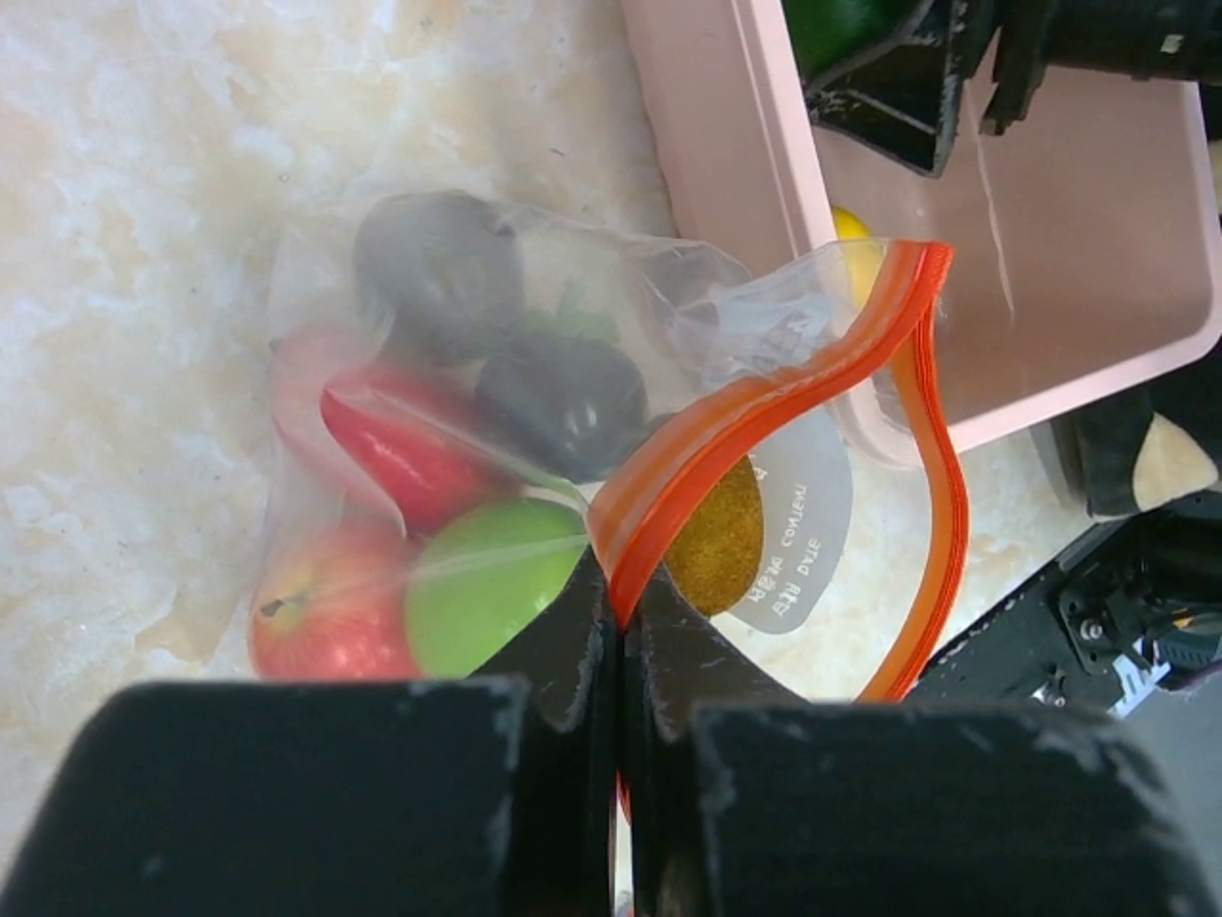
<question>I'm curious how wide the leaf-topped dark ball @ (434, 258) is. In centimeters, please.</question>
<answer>7.7 centimeters</answer>
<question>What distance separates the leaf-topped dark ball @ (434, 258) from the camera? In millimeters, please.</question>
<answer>347 millimeters</answer>
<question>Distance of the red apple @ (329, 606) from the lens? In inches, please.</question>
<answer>12.2 inches</answer>
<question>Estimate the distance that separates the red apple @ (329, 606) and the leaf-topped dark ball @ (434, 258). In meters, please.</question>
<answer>0.163 meters</answer>
